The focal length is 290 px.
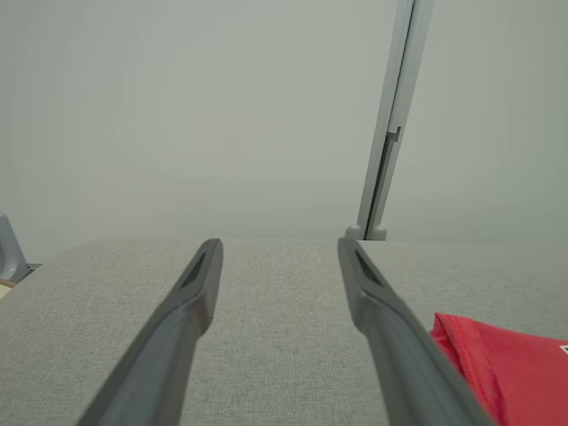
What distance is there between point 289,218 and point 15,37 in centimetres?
72.4

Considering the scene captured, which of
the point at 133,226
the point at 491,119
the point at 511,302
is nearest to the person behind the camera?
the point at 511,302

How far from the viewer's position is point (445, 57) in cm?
63.2

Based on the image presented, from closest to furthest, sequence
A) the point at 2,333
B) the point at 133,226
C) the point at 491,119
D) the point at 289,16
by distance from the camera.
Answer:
the point at 2,333 < the point at 289,16 < the point at 491,119 < the point at 133,226

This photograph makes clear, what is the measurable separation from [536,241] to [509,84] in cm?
47.9

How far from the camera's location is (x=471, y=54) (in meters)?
0.629

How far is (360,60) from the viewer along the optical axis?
2.089 ft

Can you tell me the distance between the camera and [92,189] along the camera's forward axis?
742mm

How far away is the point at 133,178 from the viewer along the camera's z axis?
733 mm

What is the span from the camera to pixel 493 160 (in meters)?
0.727

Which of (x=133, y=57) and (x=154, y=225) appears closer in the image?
(x=133, y=57)

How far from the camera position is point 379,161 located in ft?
2.412

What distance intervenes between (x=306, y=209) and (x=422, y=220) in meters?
0.328

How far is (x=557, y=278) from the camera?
0.391 metres

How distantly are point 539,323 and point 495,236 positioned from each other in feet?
2.055

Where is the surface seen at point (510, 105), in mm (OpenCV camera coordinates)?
(535, -256, 671)

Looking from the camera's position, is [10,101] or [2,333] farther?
[10,101]

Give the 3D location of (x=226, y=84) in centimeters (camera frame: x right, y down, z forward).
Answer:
(-12.7, -28.5, 65.0)

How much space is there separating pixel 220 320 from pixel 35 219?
78.7 cm

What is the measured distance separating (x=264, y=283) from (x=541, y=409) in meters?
0.263

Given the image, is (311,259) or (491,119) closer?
(311,259)

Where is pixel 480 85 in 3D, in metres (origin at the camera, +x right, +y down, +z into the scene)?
(0.450, -0.292, 0.654)

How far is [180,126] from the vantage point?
685mm
